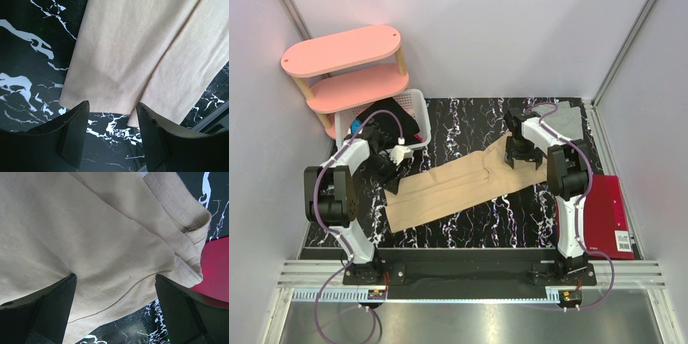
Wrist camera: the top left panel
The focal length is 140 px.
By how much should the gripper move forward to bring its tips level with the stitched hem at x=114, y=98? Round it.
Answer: 0.03 meters
